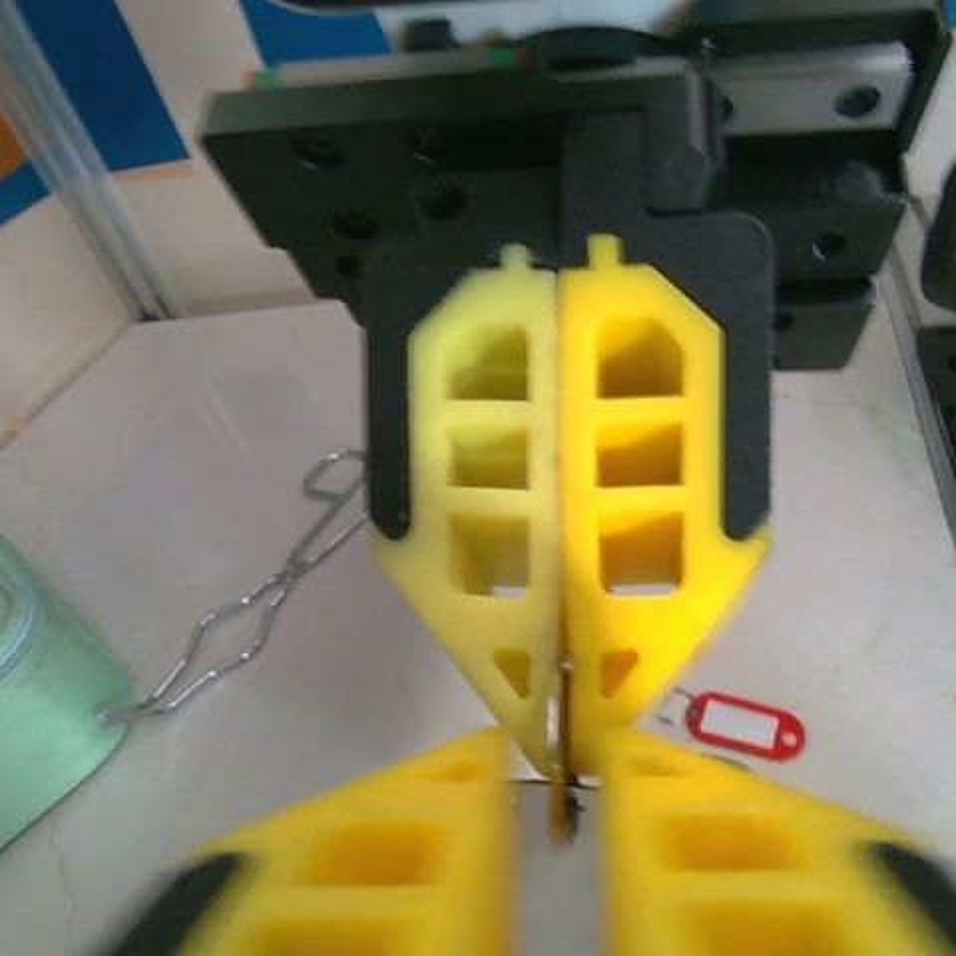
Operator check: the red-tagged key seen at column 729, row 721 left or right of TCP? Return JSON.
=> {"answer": "right"}
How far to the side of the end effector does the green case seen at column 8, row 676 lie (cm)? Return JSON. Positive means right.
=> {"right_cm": -23.1}
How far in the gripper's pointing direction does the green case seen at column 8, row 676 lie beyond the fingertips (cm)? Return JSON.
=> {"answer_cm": 19.1}
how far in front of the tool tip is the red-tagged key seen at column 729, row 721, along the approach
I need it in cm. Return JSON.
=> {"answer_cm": 18.3}
